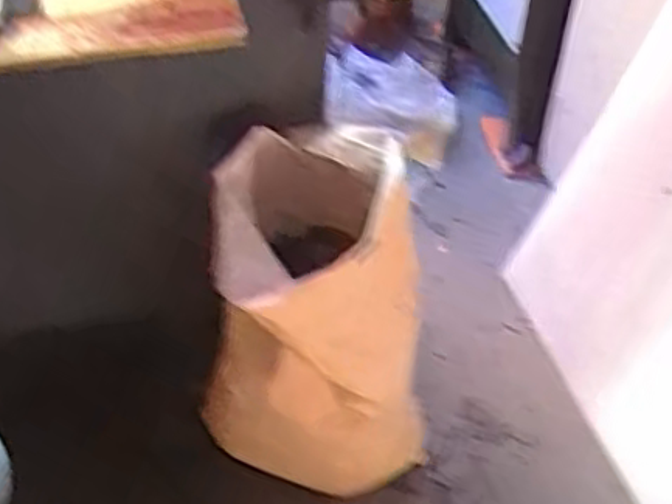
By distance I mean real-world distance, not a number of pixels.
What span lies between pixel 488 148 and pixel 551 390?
2.862ft

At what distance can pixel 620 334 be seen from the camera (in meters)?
2.063

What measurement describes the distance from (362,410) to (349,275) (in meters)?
0.209

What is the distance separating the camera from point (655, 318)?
1.968 metres

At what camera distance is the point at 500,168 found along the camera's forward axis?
2392mm

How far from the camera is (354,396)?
1.305 meters

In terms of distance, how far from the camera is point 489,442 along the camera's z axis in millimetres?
1679

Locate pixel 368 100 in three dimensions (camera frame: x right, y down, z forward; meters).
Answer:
(0.094, -0.438, 2.593)

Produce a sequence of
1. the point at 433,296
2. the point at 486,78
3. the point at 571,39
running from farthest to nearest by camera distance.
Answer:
the point at 486,78 > the point at 571,39 > the point at 433,296

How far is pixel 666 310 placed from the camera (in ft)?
6.292

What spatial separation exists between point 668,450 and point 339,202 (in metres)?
1.085

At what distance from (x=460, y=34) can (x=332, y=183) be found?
1.349 meters

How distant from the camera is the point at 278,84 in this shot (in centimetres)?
161.2

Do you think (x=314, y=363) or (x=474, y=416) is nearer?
(x=314, y=363)

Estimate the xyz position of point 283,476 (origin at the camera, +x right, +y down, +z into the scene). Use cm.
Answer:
(-9.1, 39.0, 155.1)

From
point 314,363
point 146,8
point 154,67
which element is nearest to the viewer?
point 146,8

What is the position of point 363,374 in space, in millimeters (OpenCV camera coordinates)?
(41, 179, 1304)

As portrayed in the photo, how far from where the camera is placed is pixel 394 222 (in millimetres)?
1314

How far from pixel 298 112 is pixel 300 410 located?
553 mm

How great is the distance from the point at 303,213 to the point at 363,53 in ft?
3.729

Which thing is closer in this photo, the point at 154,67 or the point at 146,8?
the point at 146,8

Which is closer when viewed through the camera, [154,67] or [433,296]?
[154,67]

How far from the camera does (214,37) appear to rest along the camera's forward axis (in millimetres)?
998
